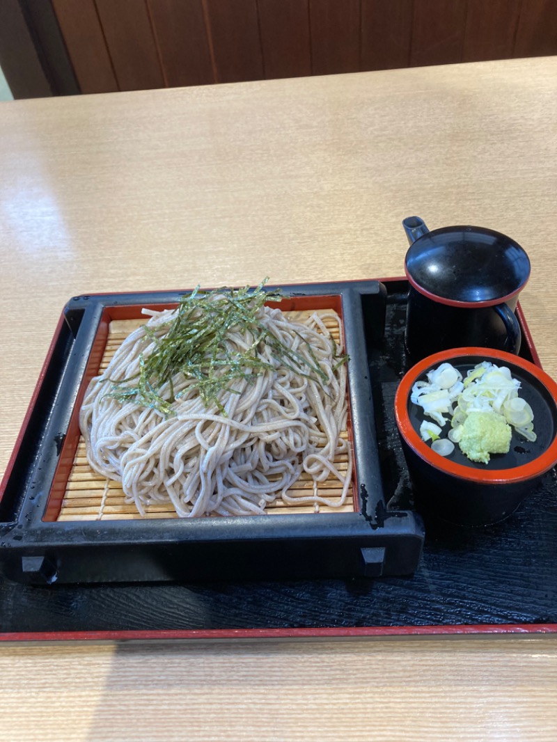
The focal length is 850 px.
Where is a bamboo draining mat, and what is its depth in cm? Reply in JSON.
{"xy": [111, 494], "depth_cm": 55.5}
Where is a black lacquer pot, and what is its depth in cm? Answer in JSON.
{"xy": [462, 288], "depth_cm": 55.2}
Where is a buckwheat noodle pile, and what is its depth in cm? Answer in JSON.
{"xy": [220, 406], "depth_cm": 54.9}
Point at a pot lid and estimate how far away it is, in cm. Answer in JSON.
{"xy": [467, 265], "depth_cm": 55.8}
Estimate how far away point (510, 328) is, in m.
0.554
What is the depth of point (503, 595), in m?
0.502
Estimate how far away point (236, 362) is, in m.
0.569
